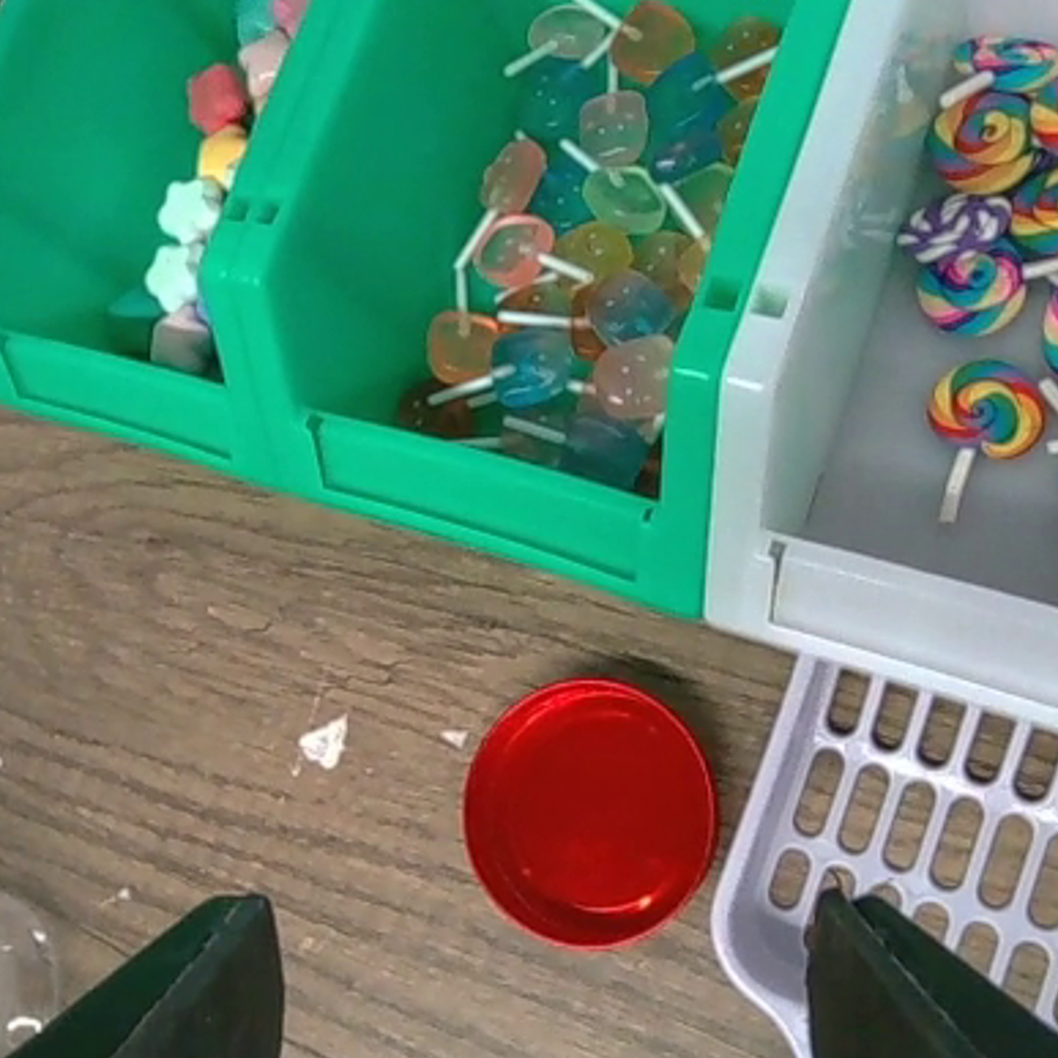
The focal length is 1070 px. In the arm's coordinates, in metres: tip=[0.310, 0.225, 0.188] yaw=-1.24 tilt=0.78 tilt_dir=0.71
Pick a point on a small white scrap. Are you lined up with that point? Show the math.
Small white scrap: at (321, 744)
Spot straight below the gripper: (790, 907)
Error right in the image ≈ -0.129 m
Error up in the image ≈ 0.043 m
Image right, in the arm's axes = (cos(yaw), sin(yaw)) = (cos(-1.24), sin(-1.24)) = (0.325, -0.946)
Image up, in the arm's axes = (-sin(yaw), cos(yaw)) = (0.946, 0.325)
Move = error right · image right + error up · image up = -0.129 · (0.325, -0.946) + 0.043 · (0.946, 0.325) = (-0.001, 0.136) m
Target = tip + move = (0.310, 0.225) + (-0.001, 0.136) = (0.309, 0.361) m
Length of the move = √((-0.001)² + 0.136²) = 0.136 m
Lined up (within 0.02 m)? 0.136 ≥ 0.02, so no
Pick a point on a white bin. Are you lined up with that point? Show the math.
White bin: at (832, 559)
Spot straight below the gripper: (790, 907)
Error right in the image ≈ 0.019 m
Error up in the image ≈ 0.071 m
Image right, in the arm's axes = (cos(yaw), sin(yaw)) = (cos(-1.24), sin(-1.24)) = (0.325, -0.946)
Image up, in the arm's axes = (-sin(yaw), cos(yaw)) = (0.946, 0.325)
Move = error right · image right + error up · image up = 0.019 · (0.325, -0.946) + 0.071 · (0.946, 0.325) = (0.073, 0.005) m
Target = tip + move = (0.310, 0.225) + (0.073, 0.005) = (0.383, 0.230) m
Length of the move = √(0.073² + 0.005²) = 0.073 m
Lined up (within 0.02 m)? 0.073 ≥ 0.02, so no
